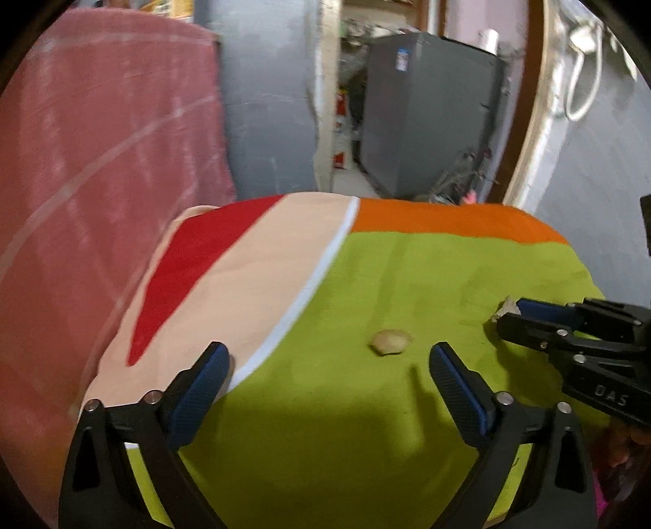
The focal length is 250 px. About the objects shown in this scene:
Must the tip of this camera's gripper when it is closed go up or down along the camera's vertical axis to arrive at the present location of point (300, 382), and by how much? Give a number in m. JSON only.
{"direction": "down", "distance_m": 0.018}

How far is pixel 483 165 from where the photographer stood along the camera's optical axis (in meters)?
0.86

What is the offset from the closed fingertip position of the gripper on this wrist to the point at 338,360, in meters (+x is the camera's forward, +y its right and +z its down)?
(-0.007, 0.006, 0.010)

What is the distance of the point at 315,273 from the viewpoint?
161 millimetres

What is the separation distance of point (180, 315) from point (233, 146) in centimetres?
49.1

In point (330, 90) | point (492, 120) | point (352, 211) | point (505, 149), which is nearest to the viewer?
point (352, 211)

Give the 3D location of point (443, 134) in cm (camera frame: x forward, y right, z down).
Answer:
(85.0, 49.0, -58.8)

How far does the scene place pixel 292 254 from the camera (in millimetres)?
172

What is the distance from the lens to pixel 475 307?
151 mm

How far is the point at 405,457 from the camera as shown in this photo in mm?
88

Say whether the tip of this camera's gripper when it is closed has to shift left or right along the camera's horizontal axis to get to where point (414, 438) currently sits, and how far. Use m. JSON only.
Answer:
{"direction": "right", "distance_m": 0.043}

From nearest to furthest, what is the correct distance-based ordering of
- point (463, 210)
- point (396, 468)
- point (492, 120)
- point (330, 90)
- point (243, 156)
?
point (396, 468) < point (463, 210) < point (330, 90) < point (243, 156) < point (492, 120)

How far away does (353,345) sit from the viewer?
13.0 centimetres

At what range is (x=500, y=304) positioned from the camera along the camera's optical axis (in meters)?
0.15

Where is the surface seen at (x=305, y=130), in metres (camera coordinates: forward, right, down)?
(0.494, -0.047, -0.322)

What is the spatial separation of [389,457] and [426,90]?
1064mm

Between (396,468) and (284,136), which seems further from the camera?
(284,136)

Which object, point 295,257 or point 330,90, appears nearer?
point 295,257

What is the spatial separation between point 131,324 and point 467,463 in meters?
0.21

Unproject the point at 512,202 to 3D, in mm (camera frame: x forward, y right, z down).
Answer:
(713, 690, -269)

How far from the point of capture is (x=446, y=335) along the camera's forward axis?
0.453 feet

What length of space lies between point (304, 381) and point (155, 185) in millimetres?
231

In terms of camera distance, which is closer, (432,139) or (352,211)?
(352,211)

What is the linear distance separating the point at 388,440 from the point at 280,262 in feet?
0.41

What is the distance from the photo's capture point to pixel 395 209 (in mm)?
226

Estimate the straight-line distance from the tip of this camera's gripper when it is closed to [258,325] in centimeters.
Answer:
3.8

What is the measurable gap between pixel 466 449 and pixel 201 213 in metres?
0.32
